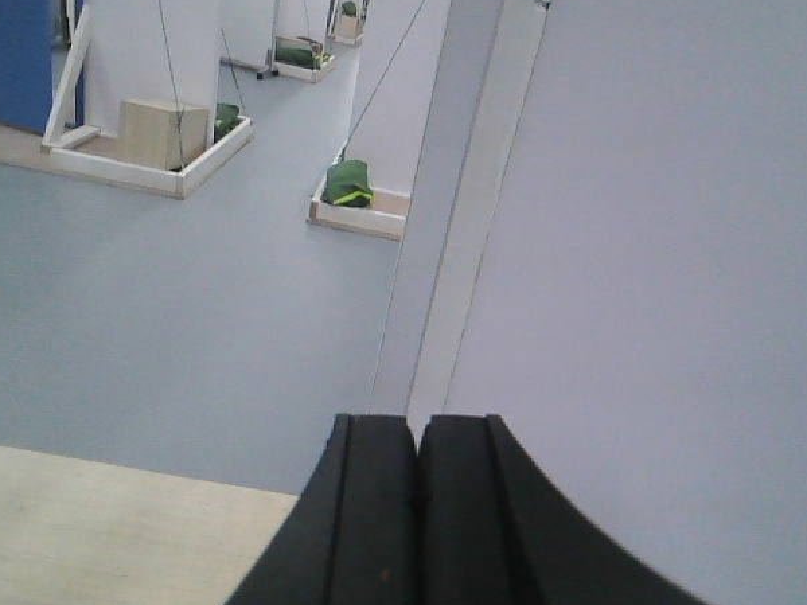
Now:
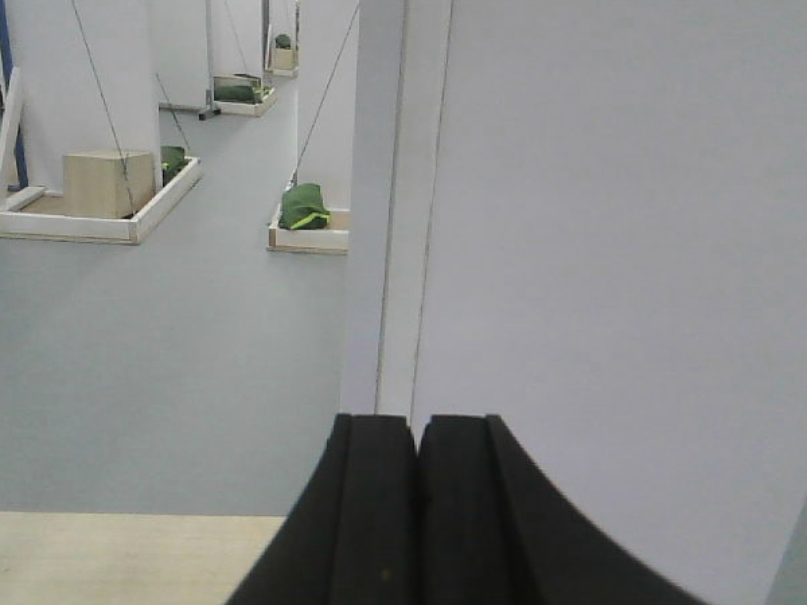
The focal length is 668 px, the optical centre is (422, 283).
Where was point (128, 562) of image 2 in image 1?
[137, 518]
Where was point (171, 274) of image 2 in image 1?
[211, 233]
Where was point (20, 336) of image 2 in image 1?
[60, 276]
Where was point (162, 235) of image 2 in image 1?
[207, 192]
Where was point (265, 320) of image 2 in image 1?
[297, 293]
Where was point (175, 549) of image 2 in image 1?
[184, 511]
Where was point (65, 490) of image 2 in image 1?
[85, 436]
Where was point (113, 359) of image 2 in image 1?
[146, 311]
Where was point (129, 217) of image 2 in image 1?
[178, 170]
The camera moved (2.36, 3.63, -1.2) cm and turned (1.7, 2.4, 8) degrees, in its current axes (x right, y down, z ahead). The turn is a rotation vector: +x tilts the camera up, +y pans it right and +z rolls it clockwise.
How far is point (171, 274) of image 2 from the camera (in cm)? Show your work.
Match in image 1: (211, 233)
Lens distortion: small
Without the rotation = (211, 233) rotated by (-1.7, -2.4, -8) degrees = (177, 284)
Shift in y = 284 - 274 = 10 px
Pixels from centre = 284 - 283 = 1 px
Depth = (focal length * move down - pixels from centre * move ahead) / shift = (668 * 3.63 - 1 * (-1.2)) / 10 = (2424.84 - (-1.2)) / 10 = 2426.04 / 10 = 242.6 cm
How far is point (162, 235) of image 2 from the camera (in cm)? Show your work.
Match in image 1: (207, 192)
Lens distortion: small
Without the rotation = (207, 192) rotated by (-1.7, -2.4, -8) degrees = (167, 244)
Shift in y = 244 - 235 = 9 px, too small to triangulate
Depth ≈ 280.0 cm
